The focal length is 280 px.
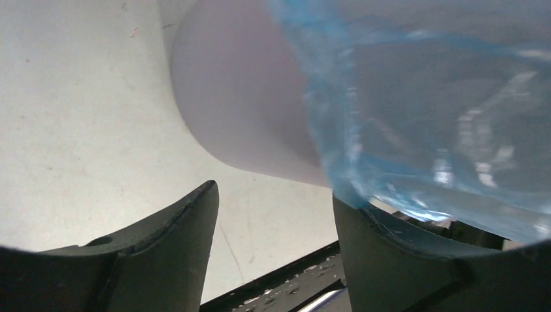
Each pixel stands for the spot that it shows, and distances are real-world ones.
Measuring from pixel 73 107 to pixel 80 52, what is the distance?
4.0 cm

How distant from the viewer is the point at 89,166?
204mm

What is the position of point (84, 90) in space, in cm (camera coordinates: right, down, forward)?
(-14.0, -4.9, 20.2)

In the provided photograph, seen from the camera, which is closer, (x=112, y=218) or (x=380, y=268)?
(x=380, y=268)

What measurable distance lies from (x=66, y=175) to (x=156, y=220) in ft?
0.488

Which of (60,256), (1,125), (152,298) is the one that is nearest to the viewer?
(60,256)

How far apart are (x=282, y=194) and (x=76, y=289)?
290 mm

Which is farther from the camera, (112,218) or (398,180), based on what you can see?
(112,218)

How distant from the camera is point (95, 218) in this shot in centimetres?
20.6

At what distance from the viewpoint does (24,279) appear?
4.0cm

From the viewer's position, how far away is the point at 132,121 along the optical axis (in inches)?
8.81

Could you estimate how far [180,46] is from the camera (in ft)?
0.742

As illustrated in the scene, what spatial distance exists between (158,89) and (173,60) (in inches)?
1.09

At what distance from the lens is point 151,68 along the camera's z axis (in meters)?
0.233

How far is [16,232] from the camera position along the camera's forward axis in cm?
17.8

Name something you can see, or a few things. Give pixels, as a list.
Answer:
- bin wall [240, 97]

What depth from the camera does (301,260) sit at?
35.9cm

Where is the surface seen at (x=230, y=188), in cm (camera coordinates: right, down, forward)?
(-4.7, 3.2, 28.6)
